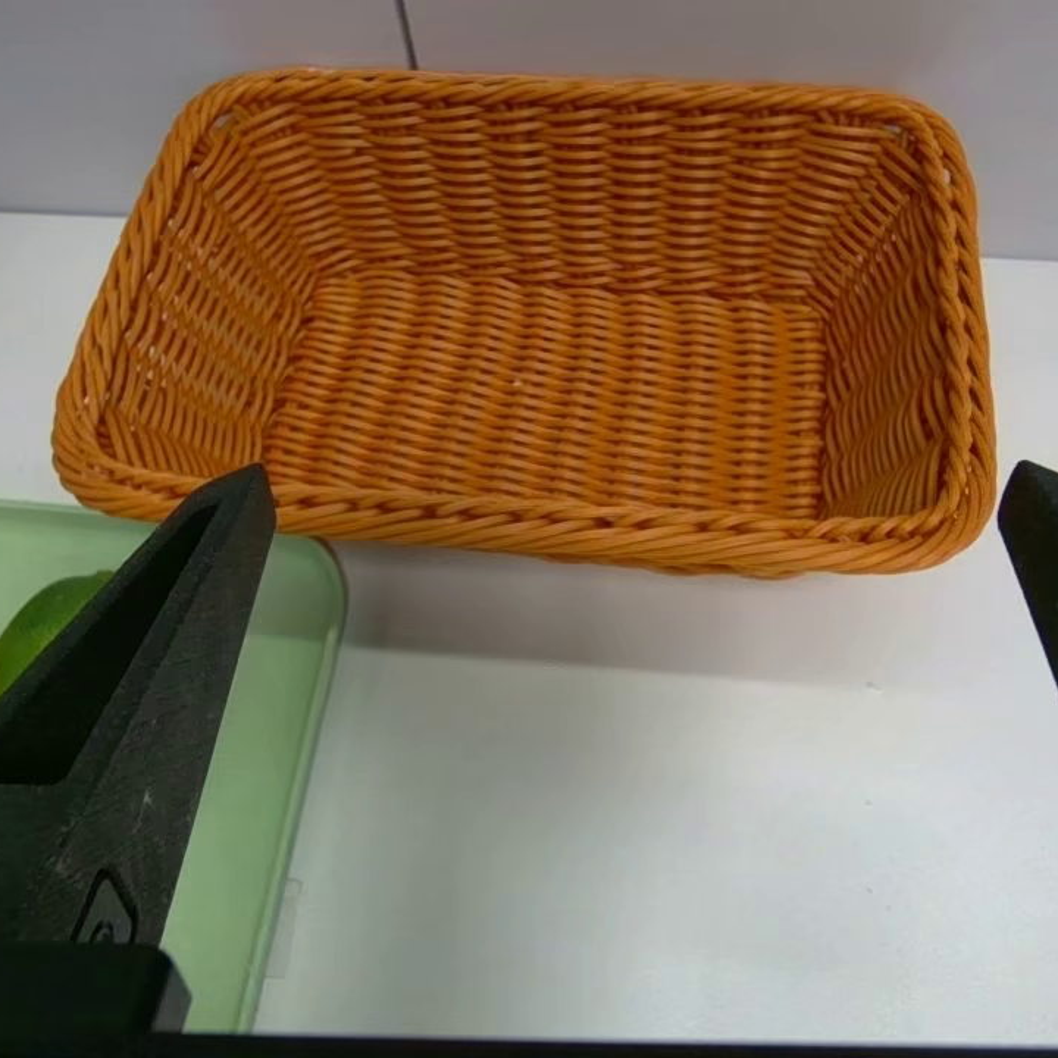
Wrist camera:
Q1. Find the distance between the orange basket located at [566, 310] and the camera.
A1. 41.2 centimeters.

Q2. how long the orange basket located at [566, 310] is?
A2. 29.5 centimeters.

